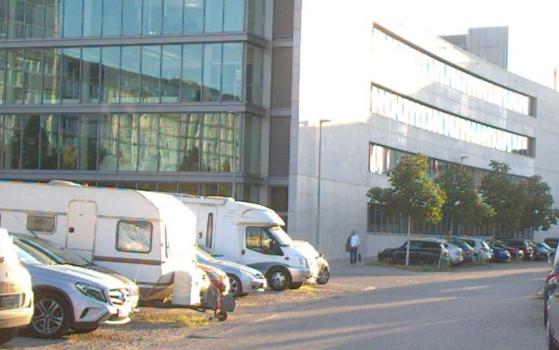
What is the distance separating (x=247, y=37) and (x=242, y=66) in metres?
1.40

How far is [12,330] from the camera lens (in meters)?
16.0

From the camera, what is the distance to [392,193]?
2298 inches

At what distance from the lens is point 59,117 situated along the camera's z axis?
64138 millimetres

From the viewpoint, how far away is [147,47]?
204 feet

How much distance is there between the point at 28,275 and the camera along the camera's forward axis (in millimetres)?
15905

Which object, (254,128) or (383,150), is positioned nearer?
(254,128)

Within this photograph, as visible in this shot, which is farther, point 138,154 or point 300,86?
point 138,154

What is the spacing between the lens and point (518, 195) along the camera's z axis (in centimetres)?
7622

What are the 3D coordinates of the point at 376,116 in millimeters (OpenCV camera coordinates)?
(5894, -3395, 69844)

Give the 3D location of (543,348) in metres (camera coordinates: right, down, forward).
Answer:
(3.96, 2.47, 16.77)

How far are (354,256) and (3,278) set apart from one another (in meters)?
42.3

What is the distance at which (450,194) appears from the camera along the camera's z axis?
66.0 meters

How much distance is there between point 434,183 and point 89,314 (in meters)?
51.7

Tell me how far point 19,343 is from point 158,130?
45275 millimetres

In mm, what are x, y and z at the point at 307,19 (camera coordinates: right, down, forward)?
(1443, -7494, 58616)

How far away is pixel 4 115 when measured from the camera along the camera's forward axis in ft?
216

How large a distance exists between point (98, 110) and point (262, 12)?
1025 cm

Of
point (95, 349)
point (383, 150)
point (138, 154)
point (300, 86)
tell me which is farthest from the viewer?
point (383, 150)

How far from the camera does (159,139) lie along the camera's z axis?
61.4m

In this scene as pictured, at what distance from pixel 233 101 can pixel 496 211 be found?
2415cm

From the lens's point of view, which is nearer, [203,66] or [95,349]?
[95,349]

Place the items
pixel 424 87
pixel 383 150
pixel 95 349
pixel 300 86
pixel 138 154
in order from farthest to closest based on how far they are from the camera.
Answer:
pixel 424 87 → pixel 383 150 → pixel 138 154 → pixel 300 86 → pixel 95 349
